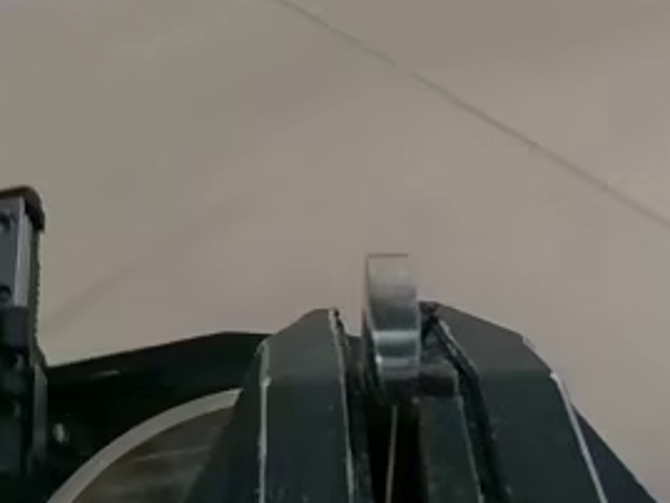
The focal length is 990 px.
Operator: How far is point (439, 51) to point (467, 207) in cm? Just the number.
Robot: 9.8
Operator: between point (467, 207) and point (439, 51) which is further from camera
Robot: point (439, 51)
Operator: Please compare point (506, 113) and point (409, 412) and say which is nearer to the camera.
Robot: point (409, 412)
